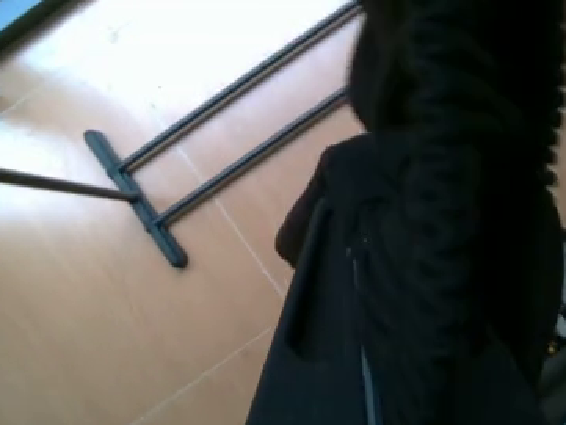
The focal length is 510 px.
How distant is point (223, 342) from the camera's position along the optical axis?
1.245 metres

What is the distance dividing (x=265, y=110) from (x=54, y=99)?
19.82 inches

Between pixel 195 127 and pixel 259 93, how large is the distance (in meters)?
0.175

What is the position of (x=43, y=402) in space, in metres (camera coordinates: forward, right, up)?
(1.281, -0.579, -0.461)

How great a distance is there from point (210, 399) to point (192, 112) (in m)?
0.690

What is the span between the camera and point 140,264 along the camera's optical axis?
4.173 feet

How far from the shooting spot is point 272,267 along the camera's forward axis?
4.067ft

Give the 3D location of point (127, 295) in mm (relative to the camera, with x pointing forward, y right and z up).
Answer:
(1272, -373, -201)

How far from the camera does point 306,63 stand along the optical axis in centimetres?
123.9

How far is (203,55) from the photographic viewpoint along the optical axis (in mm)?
1252

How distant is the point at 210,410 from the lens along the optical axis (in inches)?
48.90

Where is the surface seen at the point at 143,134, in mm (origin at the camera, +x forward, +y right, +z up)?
(1265, -332, 188)

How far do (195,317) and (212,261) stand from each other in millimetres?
142

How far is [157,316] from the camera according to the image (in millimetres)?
1263

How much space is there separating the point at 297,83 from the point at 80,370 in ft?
2.850

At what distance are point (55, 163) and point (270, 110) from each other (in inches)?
20.86

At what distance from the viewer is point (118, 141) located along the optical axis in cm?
127.0

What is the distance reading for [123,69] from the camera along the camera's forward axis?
1.265m
